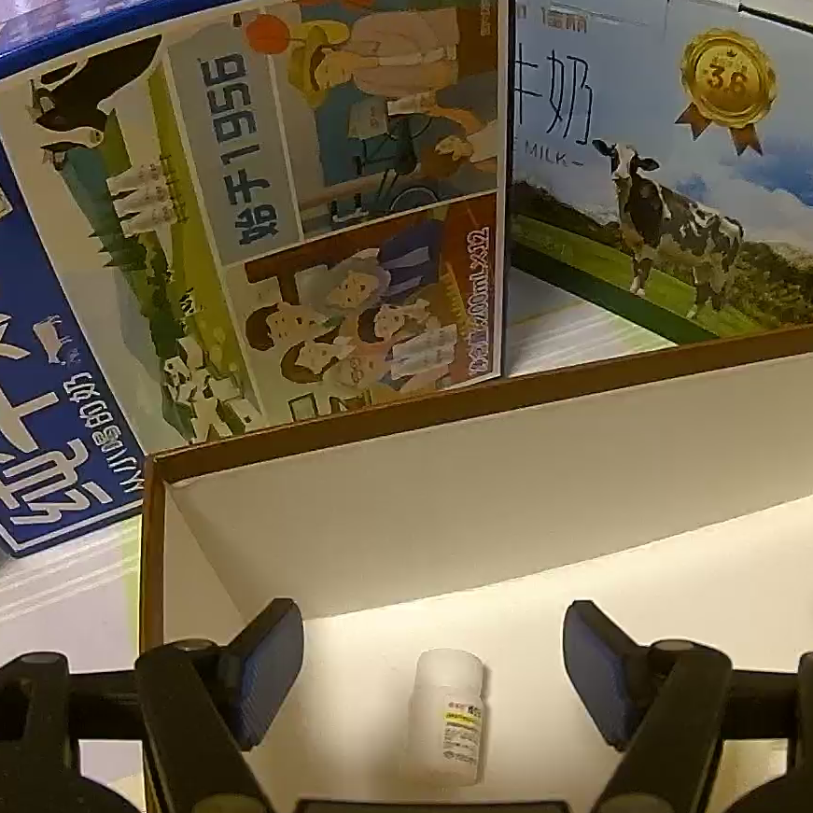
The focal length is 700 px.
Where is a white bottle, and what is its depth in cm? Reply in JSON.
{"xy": [448, 678], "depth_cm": 24.3}
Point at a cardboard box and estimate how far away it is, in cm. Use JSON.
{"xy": [204, 198], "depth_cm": 22.8}
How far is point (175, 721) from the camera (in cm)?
7.6
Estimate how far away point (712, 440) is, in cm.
24.9
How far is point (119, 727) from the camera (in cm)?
8.7
